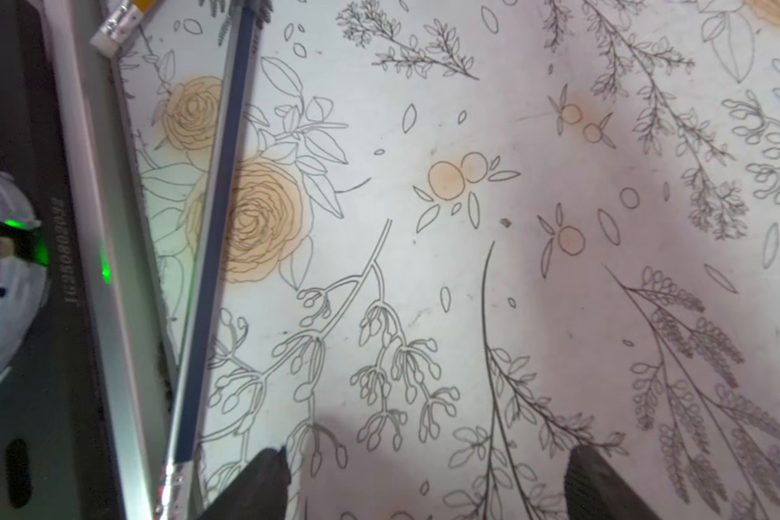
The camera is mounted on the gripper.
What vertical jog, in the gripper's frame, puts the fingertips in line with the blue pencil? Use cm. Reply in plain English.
The gripper's vertical error to the blue pencil, expressed in its own frame, is 4.2 centimeters up.
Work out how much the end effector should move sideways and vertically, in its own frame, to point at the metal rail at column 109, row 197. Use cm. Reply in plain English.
The in-plane displacement from the gripper axis to the metal rail at column 109, row 197 amounts to 10.5 centimeters to the left and 4.3 centimeters up.
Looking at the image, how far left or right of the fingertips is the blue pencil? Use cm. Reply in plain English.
The TCP must translate sideways to align with the blue pencil, by 6.8 centimeters to the left.
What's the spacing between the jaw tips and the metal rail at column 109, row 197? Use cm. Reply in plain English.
From the end effector fingertips to the metal rail it is 12.9 centimeters.
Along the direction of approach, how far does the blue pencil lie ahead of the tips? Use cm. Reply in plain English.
Ignoring sideways offset, the blue pencil is ahead of the fingertips along the gripper's pointing direction by 5.5 centimeters.
